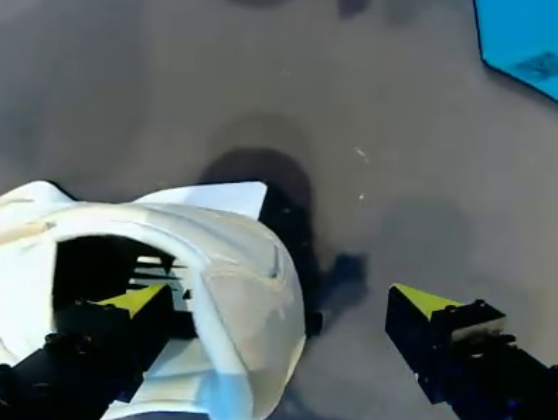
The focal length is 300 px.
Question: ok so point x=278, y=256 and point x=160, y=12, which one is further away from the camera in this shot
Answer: point x=160, y=12

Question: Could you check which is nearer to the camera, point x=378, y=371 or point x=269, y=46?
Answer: point x=269, y=46

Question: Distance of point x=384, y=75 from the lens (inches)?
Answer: 6.7in

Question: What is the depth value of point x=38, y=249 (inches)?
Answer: 3.2in

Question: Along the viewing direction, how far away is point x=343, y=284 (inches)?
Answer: 7.2in

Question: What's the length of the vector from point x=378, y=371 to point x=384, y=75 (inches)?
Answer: 8.3in

